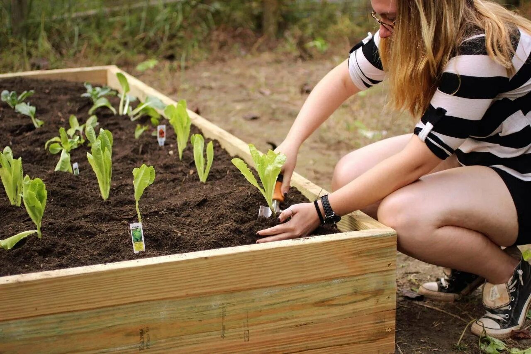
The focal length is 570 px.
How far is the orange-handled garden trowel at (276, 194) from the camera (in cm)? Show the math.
Opposite edges: (283, 175), (258, 216)
Actual size ≈ 17.0 cm
Size in pixels = √((283 − 258)² + (216 − 175)²) = 48 px
Depth = focal length × actual size / size in pixels = 570 × 17.0 / 48 = 201.9 cm
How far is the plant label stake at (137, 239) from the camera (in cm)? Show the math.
Opposite edges: (135, 223), (139, 252)
Actual size ≈ 9.0 cm
Size in pixels = √((139 − 135)² + (252 − 223)²) = 29 px
Depth = focal length × actual size / size in pixels = 570 × 9.0 / 29 = 176.9 cm
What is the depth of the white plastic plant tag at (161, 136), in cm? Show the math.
Opposite edges: (161, 124), (161, 146)
Actual size ≈ 10.8 cm
Size in pixels = 146 − 124 = 22 px
Depth = focal length × actual size / size in pixels = 570 × 10.8 / 22 = 279.8 cm
